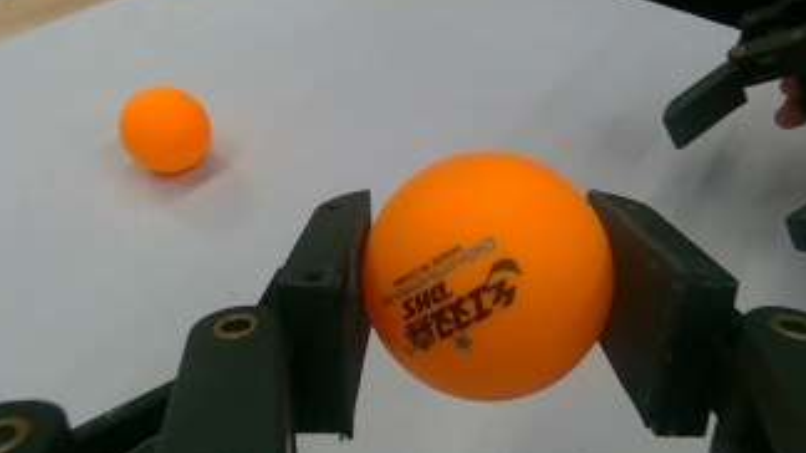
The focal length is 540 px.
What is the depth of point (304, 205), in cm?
25.8
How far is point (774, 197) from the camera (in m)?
0.287
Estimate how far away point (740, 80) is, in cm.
25.4
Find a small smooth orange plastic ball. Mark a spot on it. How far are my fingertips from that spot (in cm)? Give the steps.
Where the fingertips would meet: at (471, 259), depth ≈ 11.2 cm
Small smooth orange plastic ball: at (486, 282), depth ≈ 8.2 cm
Ahead = object depth - fingertip depth = 8.2 - 11.2 = -3.0 cm
Right of the fingertips ≈ -0.1 cm
Down from the fingertips ≈ 0.2 cm
Straight-line distance = √(ahead² + right² + down²) = √((-3.0)² + (-0.1)² + 0.2²) = 3.0 cm
